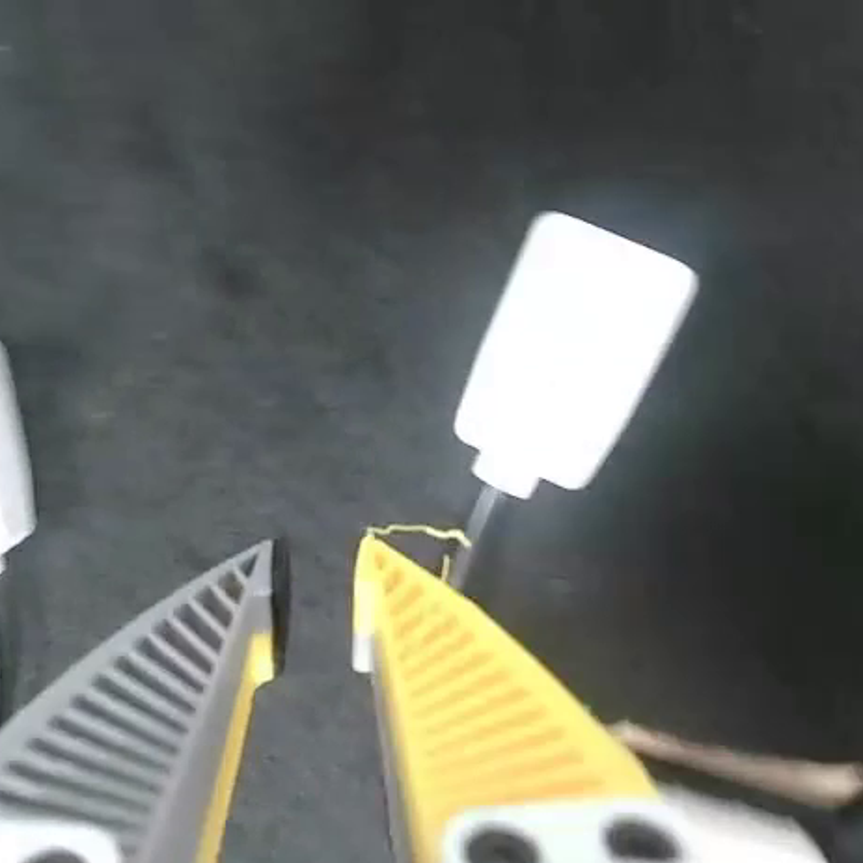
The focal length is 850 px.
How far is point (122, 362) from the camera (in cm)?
19.9
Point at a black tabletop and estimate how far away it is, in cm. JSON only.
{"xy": [215, 168], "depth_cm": 18.5}
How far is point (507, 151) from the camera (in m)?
0.178
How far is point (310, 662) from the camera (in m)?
0.213
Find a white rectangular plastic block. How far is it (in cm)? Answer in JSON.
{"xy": [575, 355], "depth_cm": 17.7}
